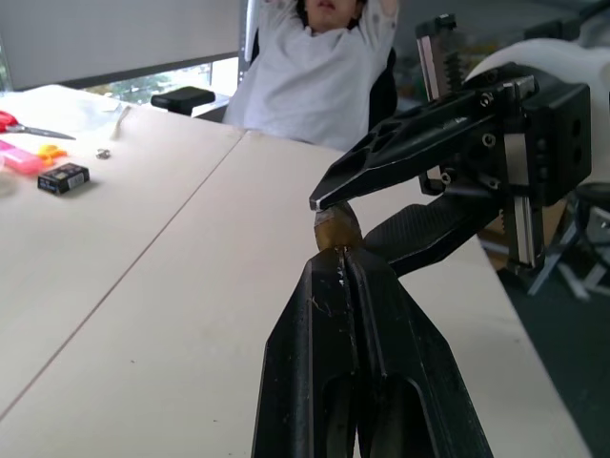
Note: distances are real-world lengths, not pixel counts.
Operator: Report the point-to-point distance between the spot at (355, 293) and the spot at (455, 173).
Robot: Approximately 99 mm.
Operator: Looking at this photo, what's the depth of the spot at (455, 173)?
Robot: Approximately 150 mm.
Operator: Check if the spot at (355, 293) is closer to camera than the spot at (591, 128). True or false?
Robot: True.
